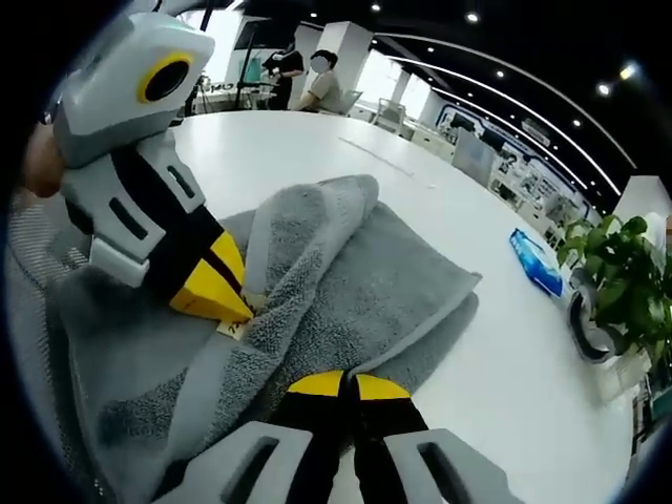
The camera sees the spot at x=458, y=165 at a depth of 130.8 cm.
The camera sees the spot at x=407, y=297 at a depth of 15.6 cm.
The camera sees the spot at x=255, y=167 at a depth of 27.1 cm.
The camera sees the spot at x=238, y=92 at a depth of 118.0 cm.
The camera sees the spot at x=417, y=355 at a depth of 12.9 cm.
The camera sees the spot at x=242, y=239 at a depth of 15.0 cm.
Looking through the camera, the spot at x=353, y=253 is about 17.6 cm away.
